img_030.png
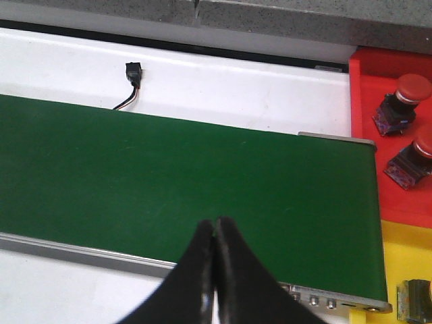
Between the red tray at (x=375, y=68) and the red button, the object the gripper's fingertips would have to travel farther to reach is the red tray.
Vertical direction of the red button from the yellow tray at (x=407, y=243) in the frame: up
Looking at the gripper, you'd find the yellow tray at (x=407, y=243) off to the right in this shot.
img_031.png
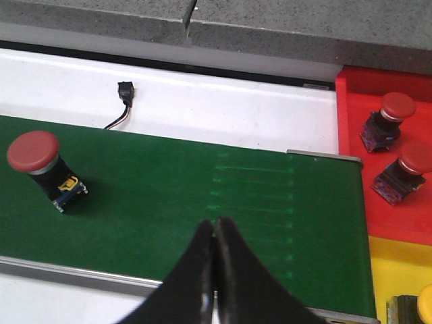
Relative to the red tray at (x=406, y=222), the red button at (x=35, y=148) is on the left in the image.
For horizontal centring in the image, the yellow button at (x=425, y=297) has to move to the left.
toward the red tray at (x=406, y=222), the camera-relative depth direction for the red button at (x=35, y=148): farther
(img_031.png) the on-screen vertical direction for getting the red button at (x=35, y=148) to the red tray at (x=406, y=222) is down
